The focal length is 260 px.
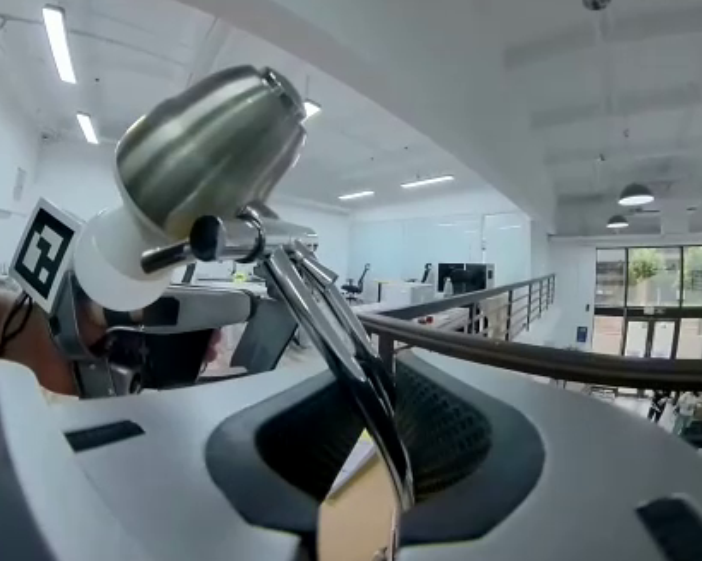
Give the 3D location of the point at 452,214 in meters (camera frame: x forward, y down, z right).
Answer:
(5.247, -1.416, 2.232)

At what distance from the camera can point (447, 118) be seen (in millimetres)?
1443

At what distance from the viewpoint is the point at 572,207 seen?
5228 millimetres

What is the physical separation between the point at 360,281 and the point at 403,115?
5.53 metres

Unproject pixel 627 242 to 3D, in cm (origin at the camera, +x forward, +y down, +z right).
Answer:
(460.1, -68.3, 732.6)

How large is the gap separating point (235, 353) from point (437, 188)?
17.449 feet

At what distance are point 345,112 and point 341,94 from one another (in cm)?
49.4

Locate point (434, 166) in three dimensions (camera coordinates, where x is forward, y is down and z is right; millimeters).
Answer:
(5549, -2703, 1964)

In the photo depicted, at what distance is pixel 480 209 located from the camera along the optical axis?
4872 mm

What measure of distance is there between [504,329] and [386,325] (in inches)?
107.26

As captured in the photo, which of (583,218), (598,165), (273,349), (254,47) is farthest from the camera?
(583,218)

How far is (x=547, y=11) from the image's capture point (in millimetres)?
1149

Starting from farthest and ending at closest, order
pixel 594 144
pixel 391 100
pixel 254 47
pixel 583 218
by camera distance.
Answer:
pixel 583 218 → pixel 594 144 → pixel 254 47 → pixel 391 100

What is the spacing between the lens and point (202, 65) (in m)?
2.29

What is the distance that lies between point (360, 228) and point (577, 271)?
625.5cm

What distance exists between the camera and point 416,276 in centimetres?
582.1

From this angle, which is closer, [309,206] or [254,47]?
[254,47]

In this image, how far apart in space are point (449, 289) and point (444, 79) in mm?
1916

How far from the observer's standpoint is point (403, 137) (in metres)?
4.45

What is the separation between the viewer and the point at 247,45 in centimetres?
204.5

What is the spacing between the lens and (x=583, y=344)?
18.278 ft

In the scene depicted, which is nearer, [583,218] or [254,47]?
[254,47]

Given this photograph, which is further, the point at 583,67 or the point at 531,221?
the point at 531,221
